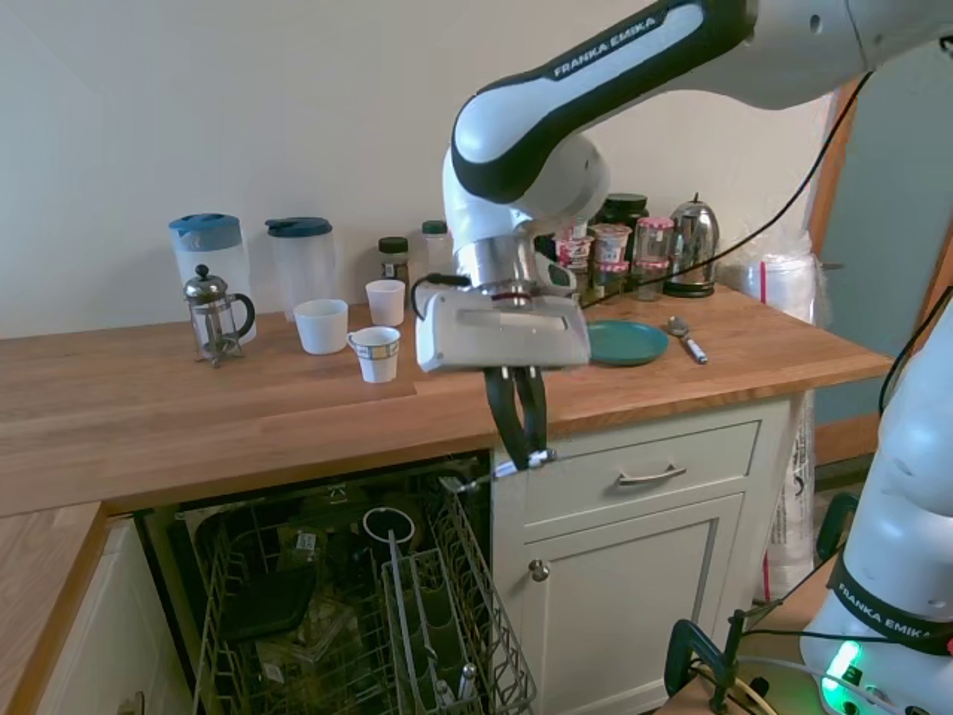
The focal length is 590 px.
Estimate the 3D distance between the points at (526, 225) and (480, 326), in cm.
11.7
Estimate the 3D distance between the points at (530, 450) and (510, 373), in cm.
8.1
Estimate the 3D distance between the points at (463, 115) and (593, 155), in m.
0.134
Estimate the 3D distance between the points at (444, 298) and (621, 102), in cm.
22.7
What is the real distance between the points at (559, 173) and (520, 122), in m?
0.062
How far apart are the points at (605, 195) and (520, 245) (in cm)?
9.6
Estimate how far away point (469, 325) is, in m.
0.571
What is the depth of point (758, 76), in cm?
44.6
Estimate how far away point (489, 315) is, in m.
0.590
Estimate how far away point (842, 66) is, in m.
0.440
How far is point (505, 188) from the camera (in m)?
0.501
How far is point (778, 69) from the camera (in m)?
0.441
